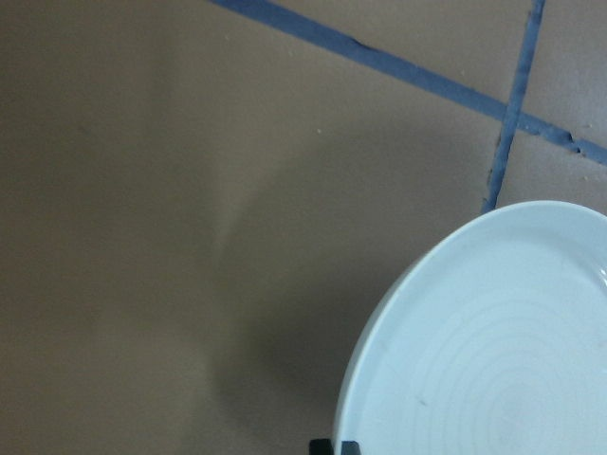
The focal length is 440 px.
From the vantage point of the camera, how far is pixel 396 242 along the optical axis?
8.64 inches

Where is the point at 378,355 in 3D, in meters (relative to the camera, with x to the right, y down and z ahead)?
(0.029, 0.048, 0.170)

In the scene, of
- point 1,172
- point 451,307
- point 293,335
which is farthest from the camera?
point 293,335

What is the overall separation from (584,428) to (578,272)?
0.256ft

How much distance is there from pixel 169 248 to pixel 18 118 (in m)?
0.07

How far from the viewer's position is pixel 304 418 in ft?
0.69

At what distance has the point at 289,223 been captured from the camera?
19.7cm

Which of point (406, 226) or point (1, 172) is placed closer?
point (1, 172)

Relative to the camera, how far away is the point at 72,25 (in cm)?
15.6

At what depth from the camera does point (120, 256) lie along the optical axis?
171 mm

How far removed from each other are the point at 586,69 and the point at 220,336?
0.26 meters

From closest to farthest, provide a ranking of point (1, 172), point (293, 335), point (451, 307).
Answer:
point (1, 172)
point (451, 307)
point (293, 335)

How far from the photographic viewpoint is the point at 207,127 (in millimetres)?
178

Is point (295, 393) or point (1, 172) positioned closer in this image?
point (1, 172)

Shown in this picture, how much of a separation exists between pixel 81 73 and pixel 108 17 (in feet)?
0.07

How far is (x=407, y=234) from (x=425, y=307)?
2.10 inches

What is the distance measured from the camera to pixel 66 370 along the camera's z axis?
168 mm

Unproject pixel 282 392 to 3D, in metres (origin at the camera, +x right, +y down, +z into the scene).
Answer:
(-0.010, 0.075, 0.204)

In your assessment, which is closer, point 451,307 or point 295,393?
point 451,307

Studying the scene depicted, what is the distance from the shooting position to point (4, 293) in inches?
6.19

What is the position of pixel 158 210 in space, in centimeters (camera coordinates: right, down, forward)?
(-5.7, -0.8, 17.5)

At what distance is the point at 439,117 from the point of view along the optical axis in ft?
0.73

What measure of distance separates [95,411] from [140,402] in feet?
0.06
